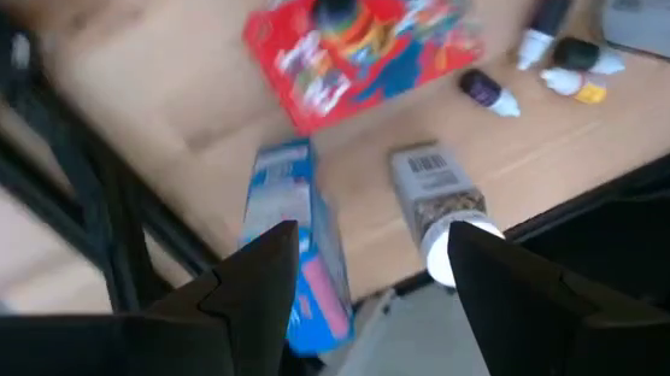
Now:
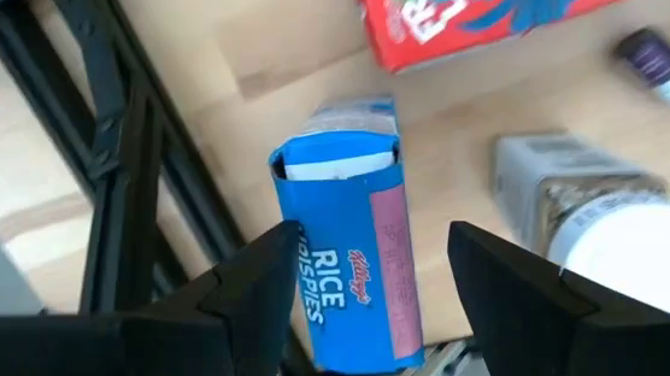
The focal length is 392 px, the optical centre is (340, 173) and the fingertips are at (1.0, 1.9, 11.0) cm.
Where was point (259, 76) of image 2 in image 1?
[202, 134]
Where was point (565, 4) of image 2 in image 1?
[413, 79]
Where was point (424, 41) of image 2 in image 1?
[326, 113]
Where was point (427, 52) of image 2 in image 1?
[328, 119]
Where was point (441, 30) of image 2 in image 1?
[336, 104]
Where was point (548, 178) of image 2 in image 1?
[417, 201]
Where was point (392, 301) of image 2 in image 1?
[328, 312]
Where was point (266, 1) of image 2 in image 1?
[196, 80]
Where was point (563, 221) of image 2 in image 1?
[425, 232]
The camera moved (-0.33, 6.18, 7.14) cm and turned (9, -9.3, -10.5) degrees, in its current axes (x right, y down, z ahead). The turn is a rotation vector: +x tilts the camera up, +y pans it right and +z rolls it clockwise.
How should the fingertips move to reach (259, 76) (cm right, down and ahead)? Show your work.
In image 1: (202, 134)
Lens distortion: small
Without the rotation = (202, 134) rotated by (-9, 9.3, 10.5) degrees = (274, 178)
Parallax in y = 178 - 76 = 102 px
Pixels from centre = 178 - 173 = 5 px
Depth = (focal length · move down - pixels from centre · move ahead) / parallax = (392 · 6.18 - 5 · 7.14) / 102 = (2422.56 - 35.7) / 102 = 2386.86 / 102 = 23.4 cm
Right of the camera = (x - centre x) · depth / focal length = (259 - 340) · 23.4 / 392 = -4.8 cm
Down from the camera = (y - centre y) · depth / focal length = (76 - 173) · 23.4 / 392 = -5.8 cm
From the fingertips = (right, down, depth) - fingertips = (-4.8, -5.8, 23.4) - (1.0, 1.9, 11.0) = (-5.8, -7.7, 12.4) cm
If I closed now, would that point be between the fingertips? no
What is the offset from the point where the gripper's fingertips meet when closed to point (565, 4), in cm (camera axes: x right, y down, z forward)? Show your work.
In image 1: (413, 79)
Lens distortion: small
Without the rotation = (413, 79) rotated by (-9, 9.3, 10.5) degrees = (490, 160)
Parallax in y = 160 - 4 = 156 px
Pixels from centre = 160 - 173 = -13 px
Depth = (focal length · move down - pixels from centre · move ahead) / parallax = (392 · 6.18 - (-13) · 7.14) / 156 = (2422.56 - (-92.82)) / 156 = 2515.38 / 156 = 16.1 cm
Right of the camera ≈ 9.4 cm
Down from the camera ≈ -7.1 cm
From the fingertips = (right, down, depth) - fingertips = (9.4, -7.1, 16.1) - (1.0, 1.9, 11.0) = (8.4, -9.0, 5.1) cm
If I closed now, would that point be between the fingertips? no
